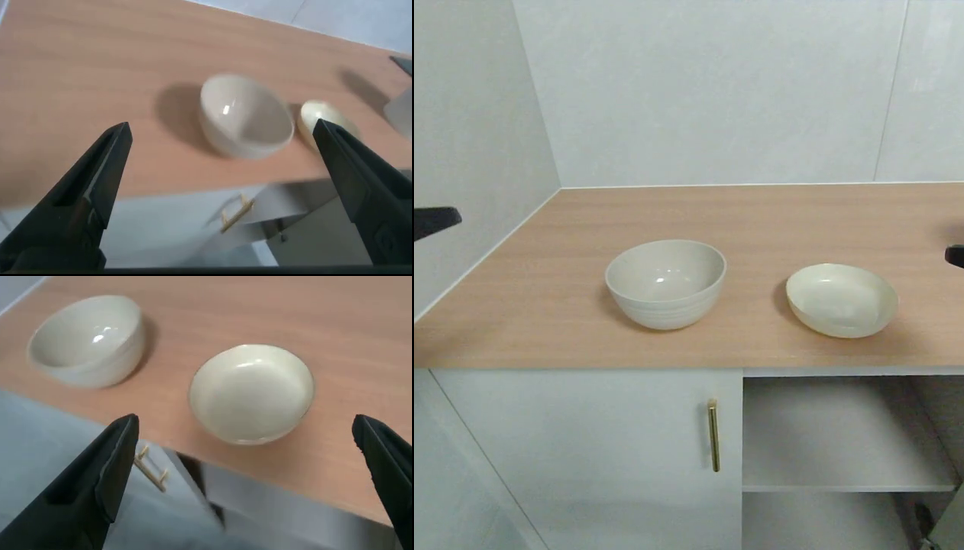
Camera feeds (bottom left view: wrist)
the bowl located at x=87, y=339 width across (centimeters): 14.0
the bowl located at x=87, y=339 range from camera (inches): 16.1
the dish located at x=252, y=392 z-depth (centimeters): 33.9
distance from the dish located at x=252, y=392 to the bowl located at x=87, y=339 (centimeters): 26.1
